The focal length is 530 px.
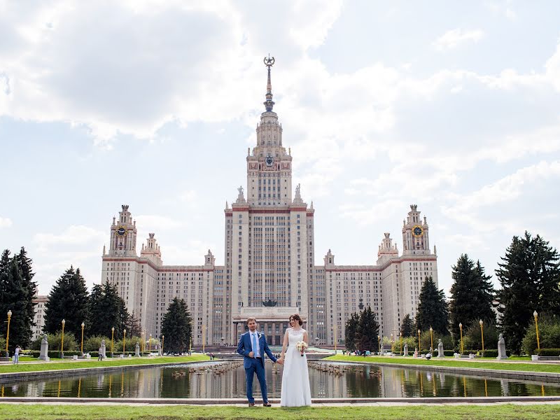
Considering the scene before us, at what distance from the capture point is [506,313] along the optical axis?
56.7 meters

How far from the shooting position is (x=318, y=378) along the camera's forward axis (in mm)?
34353

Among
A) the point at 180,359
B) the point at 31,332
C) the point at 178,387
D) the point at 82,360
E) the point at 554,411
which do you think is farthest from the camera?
the point at 180,359

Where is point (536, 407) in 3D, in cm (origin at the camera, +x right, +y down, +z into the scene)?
(722, 556, 1497)

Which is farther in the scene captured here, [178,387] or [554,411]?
[178,387]

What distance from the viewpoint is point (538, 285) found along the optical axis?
5612cm

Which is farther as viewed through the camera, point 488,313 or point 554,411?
point 488,313

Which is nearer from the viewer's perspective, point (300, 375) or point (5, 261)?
point (300, 375)

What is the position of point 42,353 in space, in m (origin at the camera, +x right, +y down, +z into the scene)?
(-23.34, 14.12, 51.05)

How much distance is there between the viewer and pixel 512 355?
2299 inches

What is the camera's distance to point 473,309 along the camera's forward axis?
73044 mm

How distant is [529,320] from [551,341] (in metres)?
7.67

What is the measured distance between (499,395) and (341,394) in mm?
6167

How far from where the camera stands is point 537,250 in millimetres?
56966

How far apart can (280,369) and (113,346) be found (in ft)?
128

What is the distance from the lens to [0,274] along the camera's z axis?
6014cm

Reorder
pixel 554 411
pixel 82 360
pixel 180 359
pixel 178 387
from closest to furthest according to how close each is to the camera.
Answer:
pixel 554 411
pixel 178 387
pixel 82 360
pixel 180 359

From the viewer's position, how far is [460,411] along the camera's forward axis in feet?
47.2

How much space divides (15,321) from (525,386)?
53063 millimetres

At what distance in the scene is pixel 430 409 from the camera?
1500 cm

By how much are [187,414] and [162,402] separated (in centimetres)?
402

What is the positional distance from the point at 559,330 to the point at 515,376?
63.2ft

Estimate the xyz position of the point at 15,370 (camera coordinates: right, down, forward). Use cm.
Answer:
(-1668, 1013, 3276)
